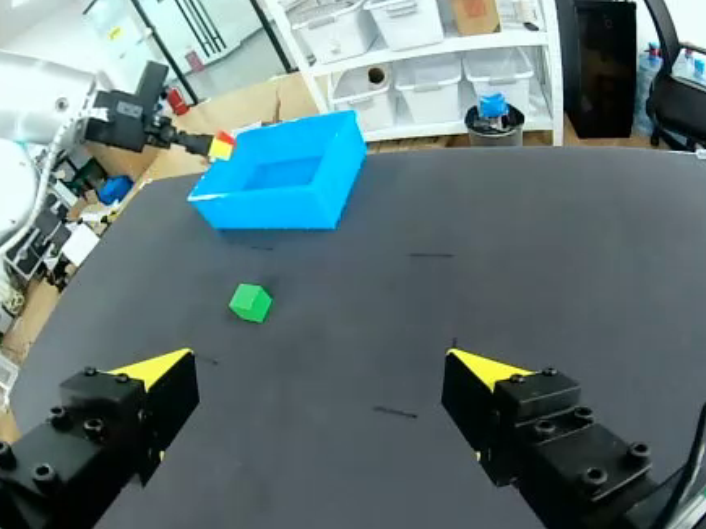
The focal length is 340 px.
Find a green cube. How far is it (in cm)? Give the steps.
Pixel: (252, 301)
Endpoints: (231, 297), (270, 308)
Apparent span = √((270 − 231)² + (308 − 297)²) = 41 px
Real span ≈ 4.5 cm
Depth = focal length × real span ÷ apparent span = 340 × 4.5 ÷ 41 = 37.3 cm
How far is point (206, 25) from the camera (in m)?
3.146
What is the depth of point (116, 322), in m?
0.461
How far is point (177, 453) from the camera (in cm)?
27.8
